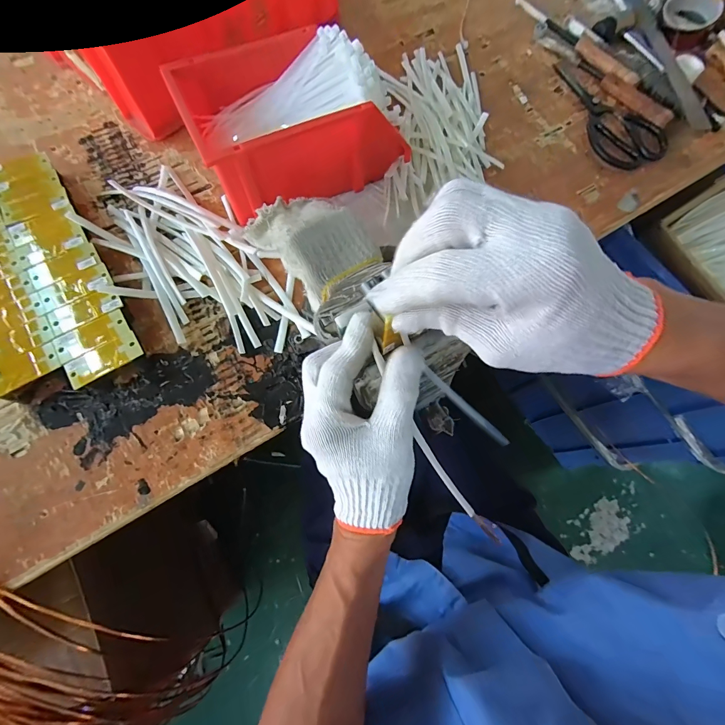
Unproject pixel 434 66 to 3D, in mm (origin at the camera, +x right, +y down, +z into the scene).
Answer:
(116, -479, 570)

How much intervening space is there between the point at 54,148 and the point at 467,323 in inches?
25.06

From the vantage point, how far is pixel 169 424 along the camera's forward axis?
0.376m

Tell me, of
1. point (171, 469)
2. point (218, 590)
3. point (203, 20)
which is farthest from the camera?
point (218, 590)

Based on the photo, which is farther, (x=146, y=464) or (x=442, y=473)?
(x=146, y=464)

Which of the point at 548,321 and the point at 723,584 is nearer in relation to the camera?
the point at 548,321

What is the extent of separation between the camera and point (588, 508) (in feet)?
3.742

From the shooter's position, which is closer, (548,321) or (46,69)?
(548,321)

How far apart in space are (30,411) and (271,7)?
2.061 feet

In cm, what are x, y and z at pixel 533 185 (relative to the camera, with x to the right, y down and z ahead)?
(24.8, -25.6, 50.9)

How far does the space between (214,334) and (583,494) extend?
1.256 m

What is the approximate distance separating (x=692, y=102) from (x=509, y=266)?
27.94 inches

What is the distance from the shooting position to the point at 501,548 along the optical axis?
450 millimetres

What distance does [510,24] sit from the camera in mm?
646

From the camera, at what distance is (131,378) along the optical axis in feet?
1.271

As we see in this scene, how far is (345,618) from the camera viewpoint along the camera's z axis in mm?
254

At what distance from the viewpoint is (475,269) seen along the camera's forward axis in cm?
16.2

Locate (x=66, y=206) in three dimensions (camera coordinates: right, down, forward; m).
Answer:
(-0.352, -0.185, 0.418)

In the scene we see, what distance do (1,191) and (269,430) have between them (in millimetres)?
438

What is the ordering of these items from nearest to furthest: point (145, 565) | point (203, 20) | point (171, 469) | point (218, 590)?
point (171, 469) < point (203, 20) < point (145, 565) < point (218, 590)

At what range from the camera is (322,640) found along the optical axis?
0.254 m

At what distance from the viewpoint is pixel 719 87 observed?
0.642m

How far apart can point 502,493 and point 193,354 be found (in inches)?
19.44
